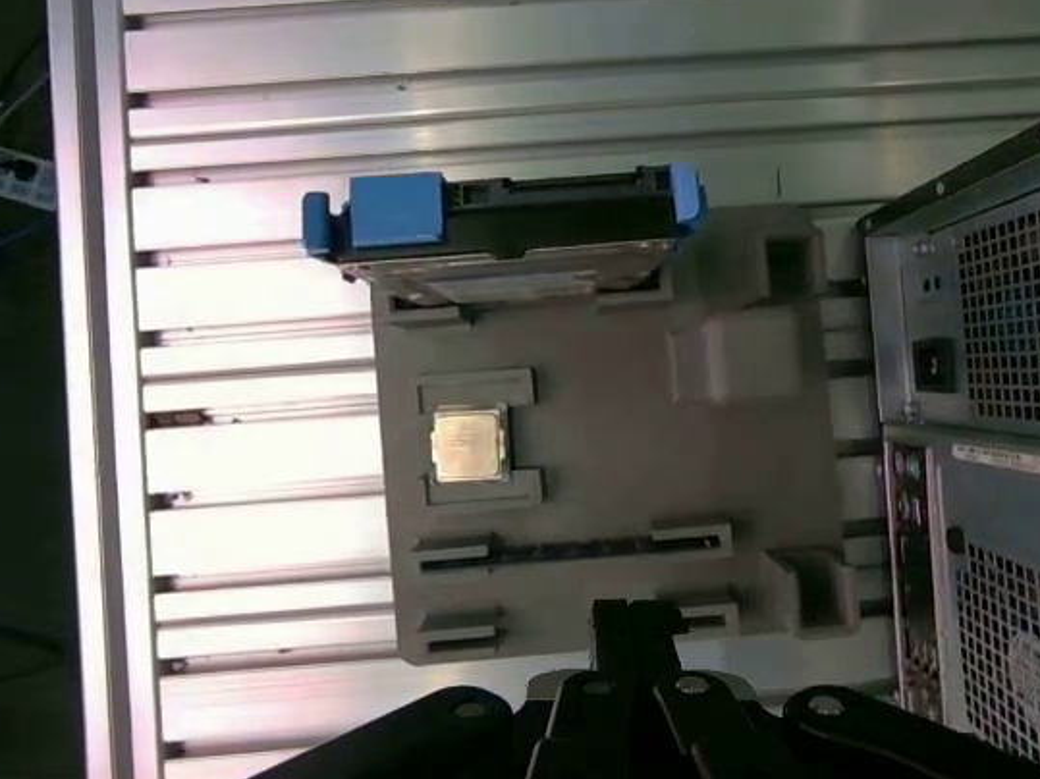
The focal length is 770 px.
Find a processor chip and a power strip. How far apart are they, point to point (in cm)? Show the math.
Processor chip: pixel (467, 436), depth ≈ 35.5 cm
Power strip: pixel (35, 191), depth ≈ 117.1 cm
Gap across the image ≈ 84.2 cm
Depth gap = 117.1 - 35.5 = 81.6 cm
Straight-line distance = √(gap across the image² + depth gap²) = √(84.2² + 81.6²) = 117.3 cm
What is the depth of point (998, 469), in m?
0.27
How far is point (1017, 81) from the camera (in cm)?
38.9
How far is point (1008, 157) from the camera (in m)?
0.25
